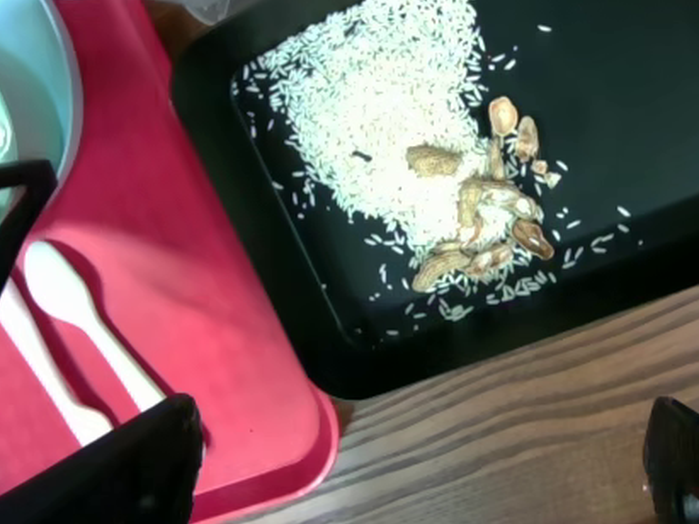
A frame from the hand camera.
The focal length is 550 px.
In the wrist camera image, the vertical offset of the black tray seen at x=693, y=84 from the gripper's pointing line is 23 mm up.
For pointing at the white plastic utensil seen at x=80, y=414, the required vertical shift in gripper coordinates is down.
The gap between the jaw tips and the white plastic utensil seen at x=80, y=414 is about 321 mm.
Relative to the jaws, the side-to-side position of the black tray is 124 mm to the right.
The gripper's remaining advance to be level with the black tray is 186 mm.
